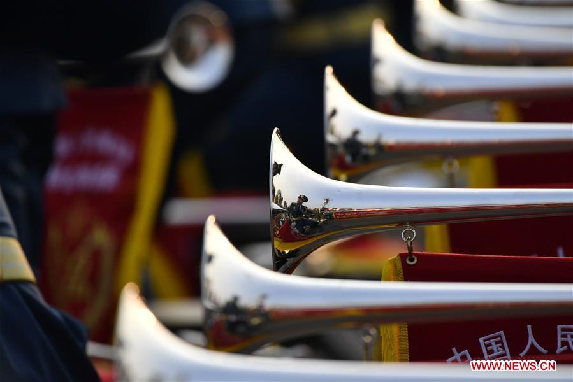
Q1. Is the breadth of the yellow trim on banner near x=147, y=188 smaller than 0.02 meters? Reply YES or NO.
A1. NO.

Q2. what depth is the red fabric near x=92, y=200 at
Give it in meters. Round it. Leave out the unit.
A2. 1.9

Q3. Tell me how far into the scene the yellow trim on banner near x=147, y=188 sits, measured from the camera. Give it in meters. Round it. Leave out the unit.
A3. 1.9

